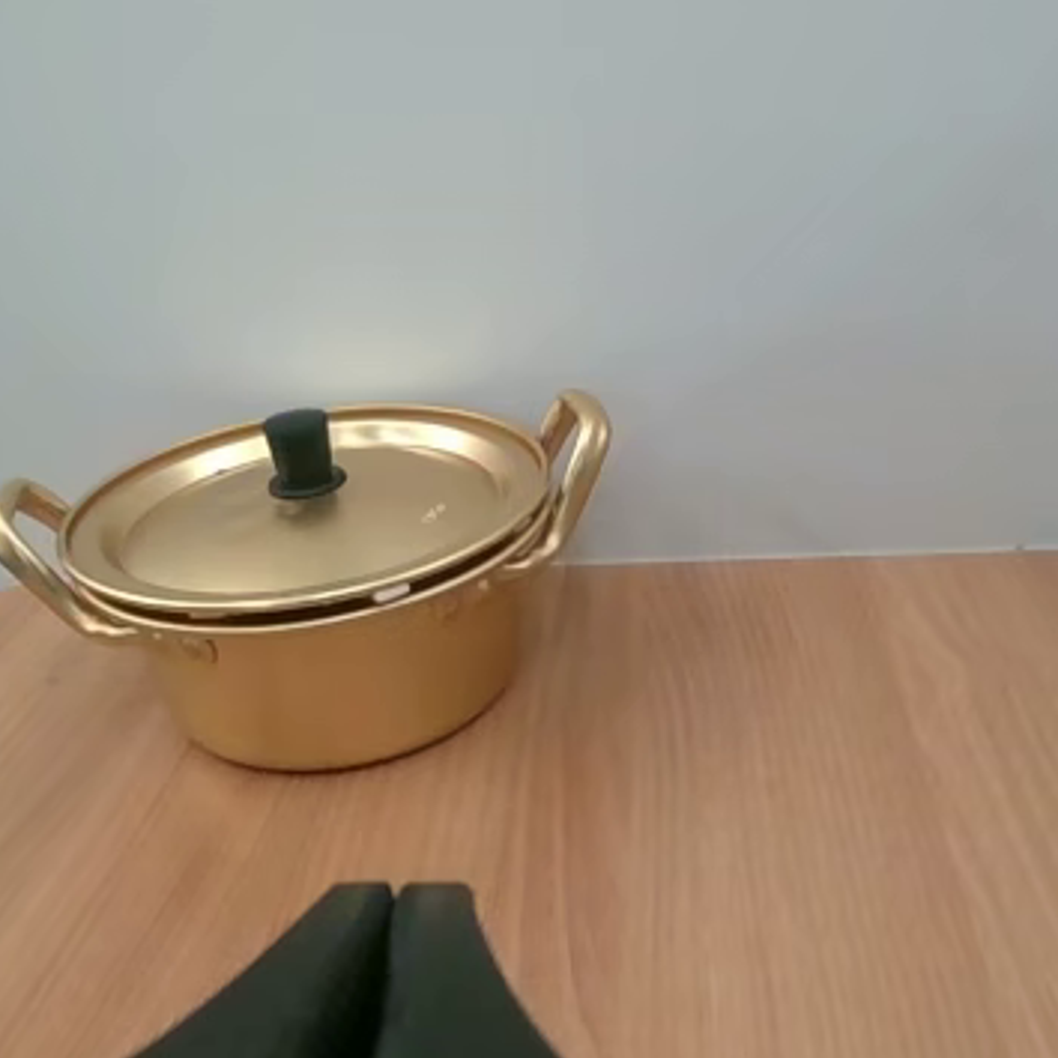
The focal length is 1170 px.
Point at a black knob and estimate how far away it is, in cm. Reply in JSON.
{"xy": [303, 458], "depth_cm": 38.9}
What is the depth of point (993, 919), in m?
0.30
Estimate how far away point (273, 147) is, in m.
0.43
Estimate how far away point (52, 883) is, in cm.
35.0
